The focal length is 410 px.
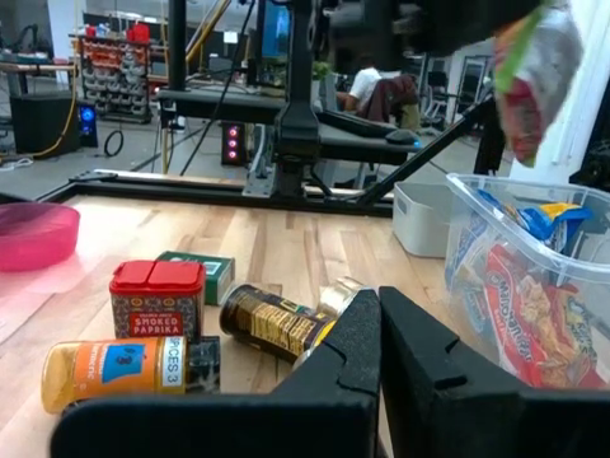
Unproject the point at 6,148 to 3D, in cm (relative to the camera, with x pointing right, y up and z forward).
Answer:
(-260.6, 70.8, 379.5)

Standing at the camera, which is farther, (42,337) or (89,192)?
(89,192)

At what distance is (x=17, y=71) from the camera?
378.1 centimetres

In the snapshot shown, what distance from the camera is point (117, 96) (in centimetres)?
431.7

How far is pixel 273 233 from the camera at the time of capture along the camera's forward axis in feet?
2.124

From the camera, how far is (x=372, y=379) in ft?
0.200

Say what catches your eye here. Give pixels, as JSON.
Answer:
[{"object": "bag", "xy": [536, 70]}]

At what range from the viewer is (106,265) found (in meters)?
0.513

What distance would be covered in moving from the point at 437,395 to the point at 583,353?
0.917 ft

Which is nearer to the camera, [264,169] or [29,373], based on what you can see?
[29,373]

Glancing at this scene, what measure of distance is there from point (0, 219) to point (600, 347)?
639mm

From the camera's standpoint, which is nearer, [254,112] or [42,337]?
[42,337]

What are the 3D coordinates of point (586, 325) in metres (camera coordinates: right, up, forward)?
(0.185, -0.063, 0.254)

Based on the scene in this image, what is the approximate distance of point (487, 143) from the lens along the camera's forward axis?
79.6 centimetres

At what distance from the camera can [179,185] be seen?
31.32 inches

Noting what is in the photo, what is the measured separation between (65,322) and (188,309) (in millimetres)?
160

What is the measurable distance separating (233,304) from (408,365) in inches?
12.02

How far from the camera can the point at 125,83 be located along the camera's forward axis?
14.003 feet
